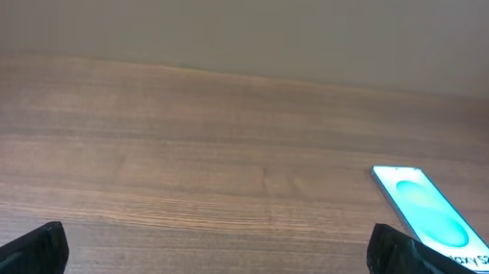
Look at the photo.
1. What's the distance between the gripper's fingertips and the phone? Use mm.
323 mm
